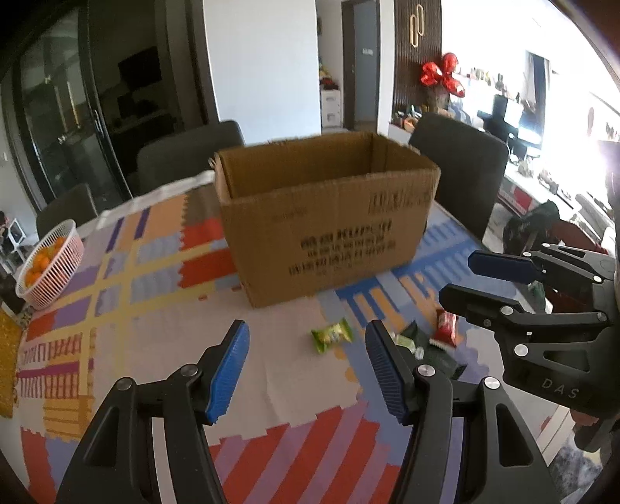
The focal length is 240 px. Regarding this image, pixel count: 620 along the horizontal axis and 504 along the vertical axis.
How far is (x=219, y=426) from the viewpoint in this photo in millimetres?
189

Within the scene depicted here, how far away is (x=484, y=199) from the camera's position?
0.563 metres

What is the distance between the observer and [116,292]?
31.0 cm

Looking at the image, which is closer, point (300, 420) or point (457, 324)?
point (300, 420)

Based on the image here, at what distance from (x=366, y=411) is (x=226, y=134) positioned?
77.2cm

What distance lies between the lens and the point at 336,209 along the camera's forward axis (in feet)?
0.689

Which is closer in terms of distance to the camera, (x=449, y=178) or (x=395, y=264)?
(x=395, y=264)

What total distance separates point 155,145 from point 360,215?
721 mm

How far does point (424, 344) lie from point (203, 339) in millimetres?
256

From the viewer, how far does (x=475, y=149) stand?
0.545 m

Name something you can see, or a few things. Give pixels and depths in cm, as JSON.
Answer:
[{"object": "yellow-green packet", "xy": [332, 335], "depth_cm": 24.4}]

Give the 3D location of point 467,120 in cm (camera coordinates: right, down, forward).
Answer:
(244.2, -218.5, 252.1)

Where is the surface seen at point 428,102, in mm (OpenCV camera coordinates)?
(1350, -1791, 1942)

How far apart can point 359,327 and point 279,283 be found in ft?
0.341

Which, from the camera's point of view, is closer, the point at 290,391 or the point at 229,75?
the point at 290,391

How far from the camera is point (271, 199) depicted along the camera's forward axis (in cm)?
18.4

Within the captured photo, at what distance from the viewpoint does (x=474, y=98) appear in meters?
2.123

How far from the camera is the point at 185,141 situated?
0.607 metres
